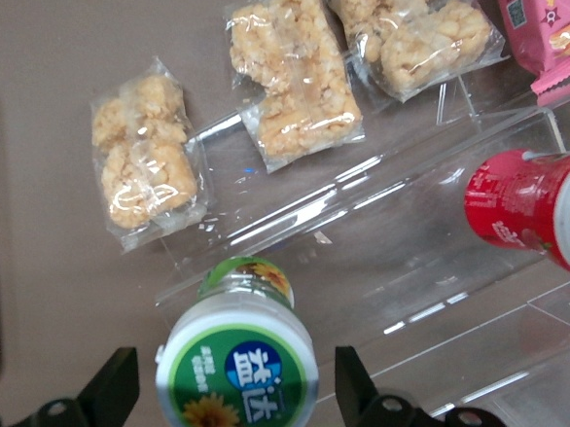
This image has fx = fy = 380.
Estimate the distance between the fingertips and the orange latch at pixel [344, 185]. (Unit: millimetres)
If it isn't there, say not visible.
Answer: not visible
